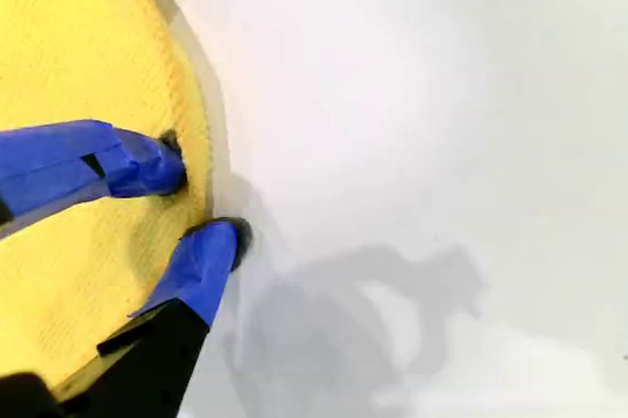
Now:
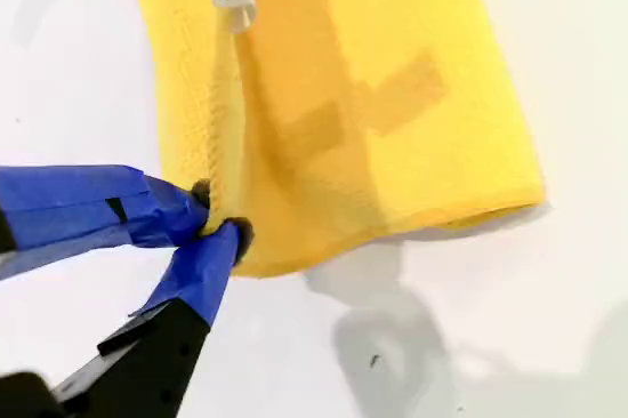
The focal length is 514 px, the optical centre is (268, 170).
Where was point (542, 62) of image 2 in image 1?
out of view
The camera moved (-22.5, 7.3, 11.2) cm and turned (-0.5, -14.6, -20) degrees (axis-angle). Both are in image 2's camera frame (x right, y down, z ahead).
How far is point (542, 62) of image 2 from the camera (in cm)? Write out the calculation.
Same point in image 1: out of view, so can't triangulate
Depth ~ 16.6 cm
